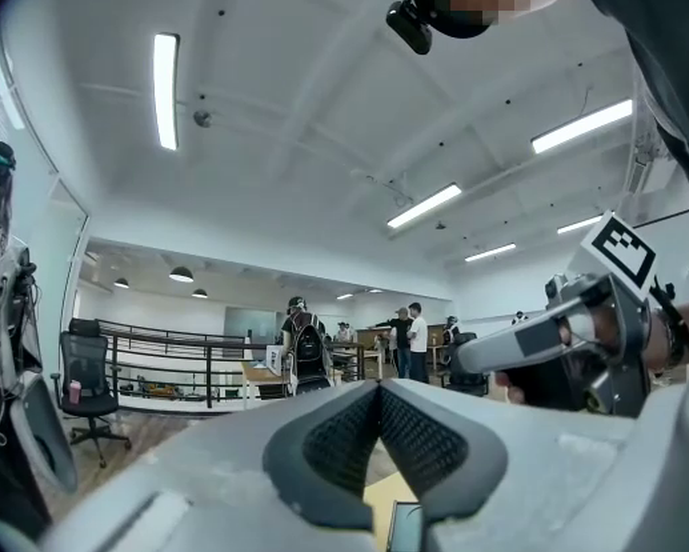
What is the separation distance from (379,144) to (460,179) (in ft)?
4.569

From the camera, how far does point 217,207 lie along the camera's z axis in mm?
2672

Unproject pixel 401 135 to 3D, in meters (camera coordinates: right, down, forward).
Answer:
(0.697, -1.844, 2.240)

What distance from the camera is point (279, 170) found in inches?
122.57

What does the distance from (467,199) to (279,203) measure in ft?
10.142

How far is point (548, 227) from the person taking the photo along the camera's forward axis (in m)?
2.829

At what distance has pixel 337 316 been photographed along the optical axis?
604.9 centimetres

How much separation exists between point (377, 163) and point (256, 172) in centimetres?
199.8

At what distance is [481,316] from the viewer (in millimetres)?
4531

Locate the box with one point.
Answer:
(405,539)

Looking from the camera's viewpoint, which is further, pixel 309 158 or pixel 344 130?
pixel 309 158

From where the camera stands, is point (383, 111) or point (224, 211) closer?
point (383, 111)

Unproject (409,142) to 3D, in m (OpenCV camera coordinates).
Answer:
(0.824, -1.802, 2.304)

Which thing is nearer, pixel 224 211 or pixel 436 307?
pixel 224 211

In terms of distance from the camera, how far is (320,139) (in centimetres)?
251.0

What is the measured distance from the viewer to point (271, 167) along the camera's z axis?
3059 mm

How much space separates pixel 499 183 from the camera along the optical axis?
7.838 feet

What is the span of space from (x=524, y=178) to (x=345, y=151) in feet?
8.722
